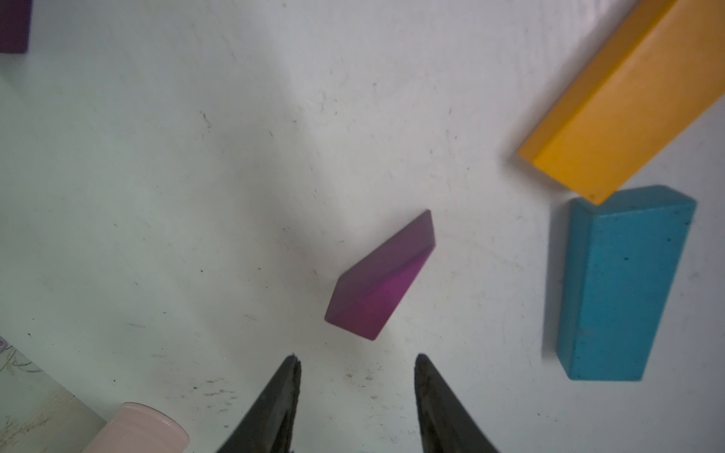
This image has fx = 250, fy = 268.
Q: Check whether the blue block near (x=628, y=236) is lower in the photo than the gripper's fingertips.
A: No.
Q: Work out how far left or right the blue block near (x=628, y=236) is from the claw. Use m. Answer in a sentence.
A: I need to move sideways to line up with the blue block near (x=628, y=236), and the move is 0.098 m right.
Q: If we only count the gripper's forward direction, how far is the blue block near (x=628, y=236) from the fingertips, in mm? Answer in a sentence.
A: Along the tool axis, the blue block near (x=628, y=236) sits beyond the tool tip by 18 mm.
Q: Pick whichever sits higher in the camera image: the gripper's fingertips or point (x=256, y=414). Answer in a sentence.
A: The gripper's fingertips are higher in the camera image.
